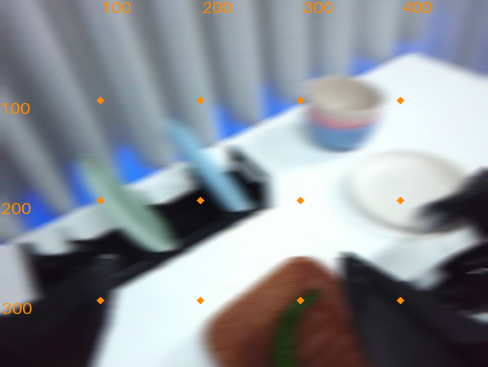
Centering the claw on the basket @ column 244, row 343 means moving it 21 mm to the right and 311 mm down.
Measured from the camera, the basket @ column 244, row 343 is 530 mm away.
